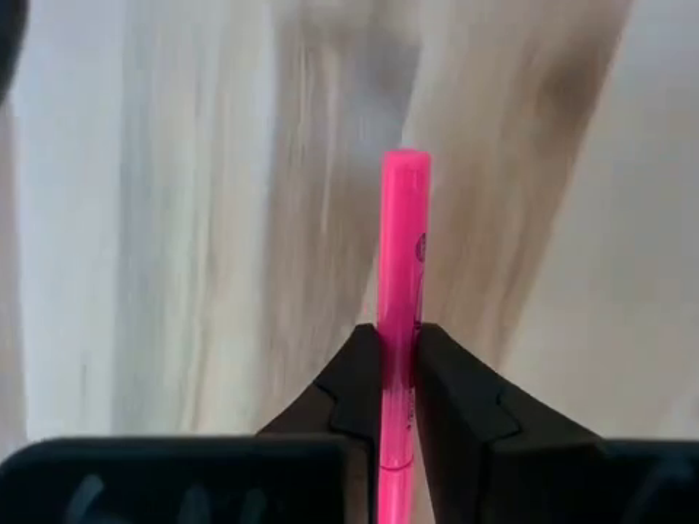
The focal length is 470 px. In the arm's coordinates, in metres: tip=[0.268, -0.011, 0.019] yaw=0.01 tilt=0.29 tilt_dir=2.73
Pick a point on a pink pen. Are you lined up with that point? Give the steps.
Pink pen: at (402, 246)
Going straight down, the gripper lands at: (419, 311)
Gap right in the picture ~ 0.001 m
Gap up in the picture ~ 0.026 m
Picture right, in the arm's axes = (cos(yaw), sin(yaw)) = (cos(0.01), sin(0.01)) = (1.000, 0.010)
Picture up, in the arm's axes = (-sin(yaw), cos(yaw)) = (-0.010, 1.000)
Move = gap right * picture right + gap up * picture up = 0.001 * (1.000, 0.010) + 0.026 * (-0.010, 1.000) = (0.001, 0.026) m
Goal = tip + move = (0.268, -0.011) + (0.001, 0.026) = (0.269, 0.015) m
Distance to move = sqrt(0.001**2 + 0.026**2) = 0.026 m
Lined up (within 0.02 m)? 0.026 >= 0.02, so no
